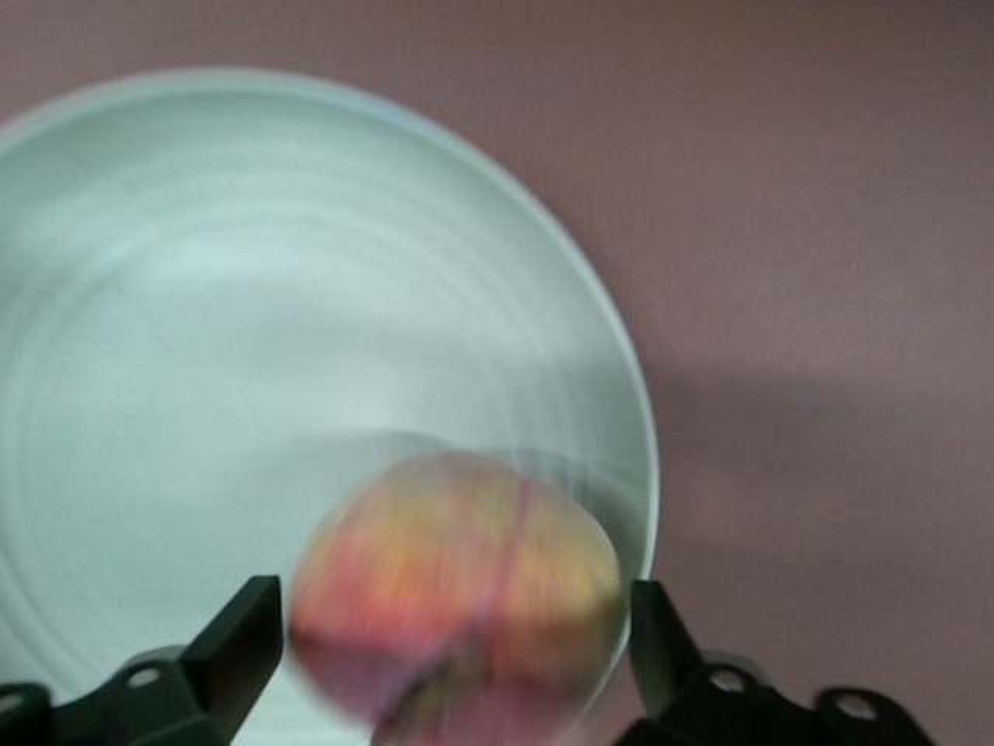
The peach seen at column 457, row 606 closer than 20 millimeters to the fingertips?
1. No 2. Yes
1
